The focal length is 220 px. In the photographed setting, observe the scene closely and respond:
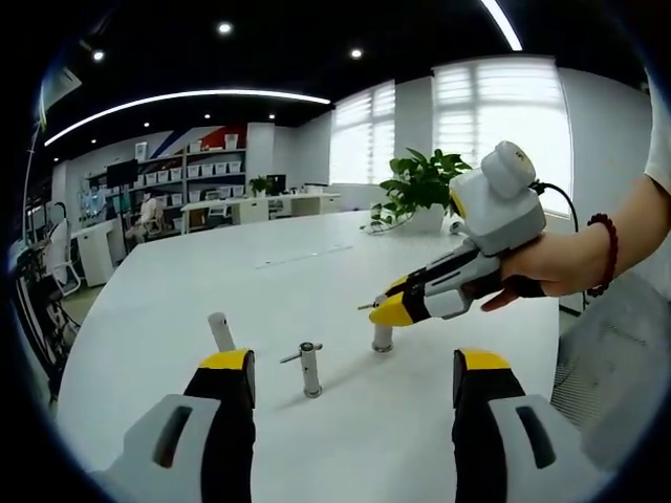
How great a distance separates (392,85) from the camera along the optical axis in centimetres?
274.1

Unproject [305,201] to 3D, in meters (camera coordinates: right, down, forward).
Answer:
(-0.770, -0.940, 3.746)

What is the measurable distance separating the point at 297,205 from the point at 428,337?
4.032m

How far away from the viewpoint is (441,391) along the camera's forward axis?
181 mm

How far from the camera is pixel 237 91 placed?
2766mm

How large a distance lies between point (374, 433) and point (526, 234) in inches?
7.79

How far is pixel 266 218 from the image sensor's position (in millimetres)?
2925

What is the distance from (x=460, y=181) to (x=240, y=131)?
5.865 meters

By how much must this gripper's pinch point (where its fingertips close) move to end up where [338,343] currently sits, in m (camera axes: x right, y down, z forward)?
(-0.018, 0.051, 0.146)

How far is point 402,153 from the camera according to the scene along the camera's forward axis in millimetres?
2847

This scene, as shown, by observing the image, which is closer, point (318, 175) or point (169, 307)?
point (169, 307)

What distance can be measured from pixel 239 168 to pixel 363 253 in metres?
5.114

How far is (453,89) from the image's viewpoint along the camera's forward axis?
199.9 cm

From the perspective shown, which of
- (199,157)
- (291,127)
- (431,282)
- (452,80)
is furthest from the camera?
(291,127)

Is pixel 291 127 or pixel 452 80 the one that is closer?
pixel 452 80

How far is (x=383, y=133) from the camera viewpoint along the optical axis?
3.140 m

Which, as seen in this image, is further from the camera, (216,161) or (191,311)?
(216,161)

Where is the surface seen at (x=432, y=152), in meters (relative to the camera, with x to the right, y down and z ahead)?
(1.060, -1.320, 2.483)

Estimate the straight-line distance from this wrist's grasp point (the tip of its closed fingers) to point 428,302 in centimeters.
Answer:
8.2

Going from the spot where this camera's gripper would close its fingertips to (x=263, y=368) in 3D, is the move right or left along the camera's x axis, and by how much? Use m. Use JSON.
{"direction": "left", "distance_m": 0.099}

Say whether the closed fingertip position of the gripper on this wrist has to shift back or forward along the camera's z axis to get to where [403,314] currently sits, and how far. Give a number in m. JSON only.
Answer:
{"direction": "forward", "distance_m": 0.073}

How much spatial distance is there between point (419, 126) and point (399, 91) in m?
0.749

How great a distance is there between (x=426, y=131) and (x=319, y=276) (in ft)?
9.255

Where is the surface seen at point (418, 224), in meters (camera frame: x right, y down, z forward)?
(0.290, -0.129, 0.894)

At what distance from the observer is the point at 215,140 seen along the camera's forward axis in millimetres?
4084

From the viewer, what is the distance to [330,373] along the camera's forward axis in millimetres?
212

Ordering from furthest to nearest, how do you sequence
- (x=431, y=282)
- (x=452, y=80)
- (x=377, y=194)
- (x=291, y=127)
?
1. (x=291, y=127)
2. (x=377, y=194)
3. (x=452, y=80)
4. (x=431, y=282)
